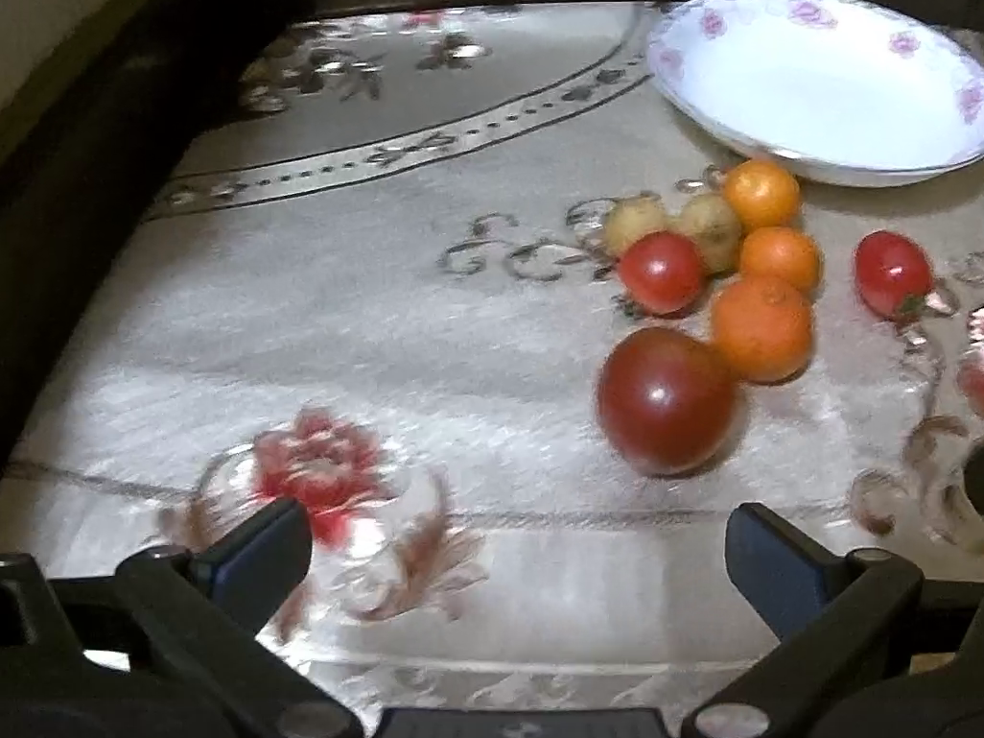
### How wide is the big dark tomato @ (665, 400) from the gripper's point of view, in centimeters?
4.1 cm

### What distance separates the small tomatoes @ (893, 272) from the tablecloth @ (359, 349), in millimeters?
195 mm

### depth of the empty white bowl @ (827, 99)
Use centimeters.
33.1 cm

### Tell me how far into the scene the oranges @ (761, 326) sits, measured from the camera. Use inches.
8.6 in

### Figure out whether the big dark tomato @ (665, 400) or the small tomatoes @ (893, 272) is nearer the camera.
the big dark tomato

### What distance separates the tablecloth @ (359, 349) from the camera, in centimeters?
25.2 cm

